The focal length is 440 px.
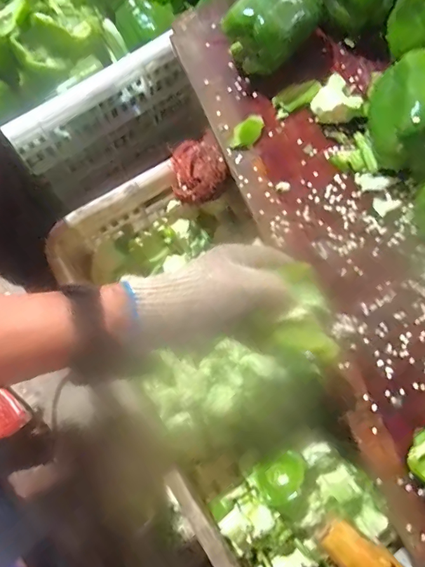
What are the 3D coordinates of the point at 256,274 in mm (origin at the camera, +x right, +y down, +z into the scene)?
(35, -7, 350)

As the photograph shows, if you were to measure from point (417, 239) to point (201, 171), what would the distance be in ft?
0.811

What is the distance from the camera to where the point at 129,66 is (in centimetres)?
58.4

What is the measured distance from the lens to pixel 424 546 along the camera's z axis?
1.237ft

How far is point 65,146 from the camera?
25.85 inches

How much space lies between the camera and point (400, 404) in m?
0.403

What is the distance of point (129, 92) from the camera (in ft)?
2.089

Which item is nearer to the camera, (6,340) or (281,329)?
(6,340)

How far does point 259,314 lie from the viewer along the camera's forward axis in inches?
14.16

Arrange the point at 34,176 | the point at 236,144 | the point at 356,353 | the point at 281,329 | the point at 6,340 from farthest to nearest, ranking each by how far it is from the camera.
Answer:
1. the point at 34,176
2. the point at 236,144
3. the point at 356,353
4. the point at 281,329
5. the point at 6,340

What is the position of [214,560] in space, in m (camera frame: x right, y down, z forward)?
(0.002, 0.272, 0.443)

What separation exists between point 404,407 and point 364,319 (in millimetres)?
85

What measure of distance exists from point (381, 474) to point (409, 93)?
34.3cm

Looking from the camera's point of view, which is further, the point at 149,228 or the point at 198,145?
the point at 149,228

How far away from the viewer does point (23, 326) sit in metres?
0.311

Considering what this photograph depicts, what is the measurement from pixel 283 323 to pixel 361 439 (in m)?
0.133

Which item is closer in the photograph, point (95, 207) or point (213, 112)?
point (213, 112)

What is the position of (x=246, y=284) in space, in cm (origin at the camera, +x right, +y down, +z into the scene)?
(2.6, 0.0, 34.5)

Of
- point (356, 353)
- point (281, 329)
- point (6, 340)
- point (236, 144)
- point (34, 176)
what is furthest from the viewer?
point (34, 176)

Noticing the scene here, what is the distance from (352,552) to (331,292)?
21.9cm

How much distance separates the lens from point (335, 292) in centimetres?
42.7

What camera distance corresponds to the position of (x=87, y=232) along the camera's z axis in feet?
1.811

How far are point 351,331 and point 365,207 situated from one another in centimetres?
12.6
